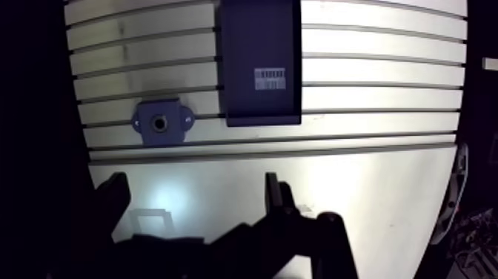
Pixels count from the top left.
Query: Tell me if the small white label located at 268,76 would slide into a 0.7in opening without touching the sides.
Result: no
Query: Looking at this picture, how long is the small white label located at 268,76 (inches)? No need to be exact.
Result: 2in
